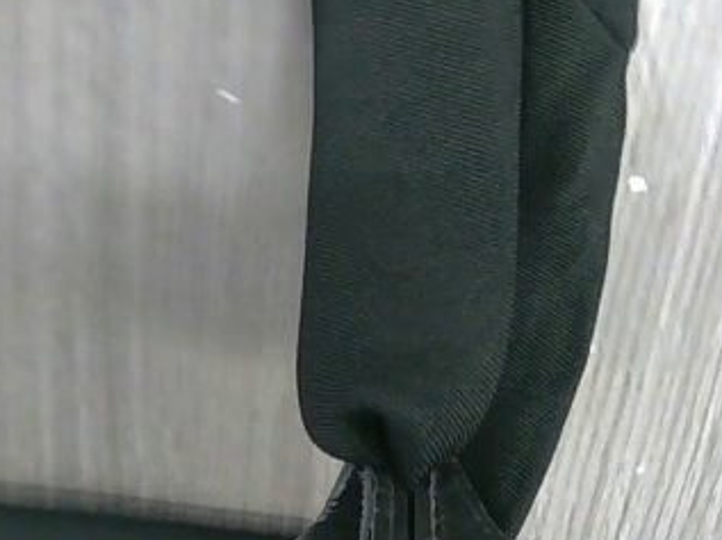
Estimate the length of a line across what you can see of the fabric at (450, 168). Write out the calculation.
Physical span ≈ 5.7 cm
Opposite edges: (311, 168), (616, 169)
Span in the image = √((616 − 311)² + (169 − 168)²) = 305 px
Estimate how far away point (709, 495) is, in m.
0.20
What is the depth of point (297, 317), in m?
0.18
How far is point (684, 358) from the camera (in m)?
0.19
